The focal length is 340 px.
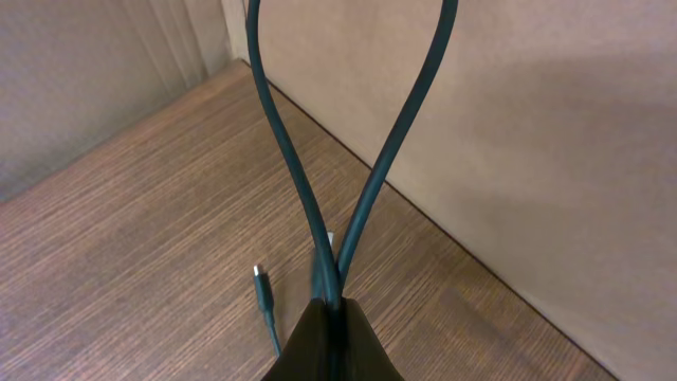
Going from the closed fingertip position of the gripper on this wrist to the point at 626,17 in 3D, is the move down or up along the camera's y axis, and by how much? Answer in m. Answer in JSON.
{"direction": "up", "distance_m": 0.092}

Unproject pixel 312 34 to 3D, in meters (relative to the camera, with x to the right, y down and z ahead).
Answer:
(-0.016, -0.112, 0.247)

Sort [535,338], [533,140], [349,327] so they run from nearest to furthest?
[349,327] → [533,140] → [535,338]

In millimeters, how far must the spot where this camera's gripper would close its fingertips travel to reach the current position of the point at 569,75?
132

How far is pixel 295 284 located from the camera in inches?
10.05

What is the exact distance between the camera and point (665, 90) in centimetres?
11.8

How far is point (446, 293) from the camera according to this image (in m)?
0.259

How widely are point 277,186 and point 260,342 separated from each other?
0.121 metres

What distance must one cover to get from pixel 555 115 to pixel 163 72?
312mm

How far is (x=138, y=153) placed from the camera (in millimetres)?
295

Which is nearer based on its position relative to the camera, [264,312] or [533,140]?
[533,140]

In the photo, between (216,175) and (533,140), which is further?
(216,175)

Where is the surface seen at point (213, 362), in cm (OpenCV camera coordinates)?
(-8.2, 11.6, 22.9)

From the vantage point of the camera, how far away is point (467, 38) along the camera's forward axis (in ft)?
0.526

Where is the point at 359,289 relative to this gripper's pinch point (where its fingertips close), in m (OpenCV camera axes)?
(0.018, 0.040, 0.161)

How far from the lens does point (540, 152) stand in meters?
0.170

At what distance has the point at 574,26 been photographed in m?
0.125

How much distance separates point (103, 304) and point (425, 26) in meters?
0.274

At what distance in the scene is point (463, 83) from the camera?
0.582 feet

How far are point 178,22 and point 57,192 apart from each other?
0.563 feet

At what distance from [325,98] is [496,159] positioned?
15.0 centimetres

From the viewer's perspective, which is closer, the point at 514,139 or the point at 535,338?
the point at 514,139

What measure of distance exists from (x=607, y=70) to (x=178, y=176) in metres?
0.286

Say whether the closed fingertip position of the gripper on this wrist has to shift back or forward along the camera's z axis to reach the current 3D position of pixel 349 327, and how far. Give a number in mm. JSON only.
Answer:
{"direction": "back", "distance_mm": 21}

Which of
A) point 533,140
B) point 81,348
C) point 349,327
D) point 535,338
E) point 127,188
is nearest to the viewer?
point 349,327

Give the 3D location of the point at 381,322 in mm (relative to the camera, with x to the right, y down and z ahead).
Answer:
(33, 95, 247)

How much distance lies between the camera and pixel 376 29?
0.199 meters
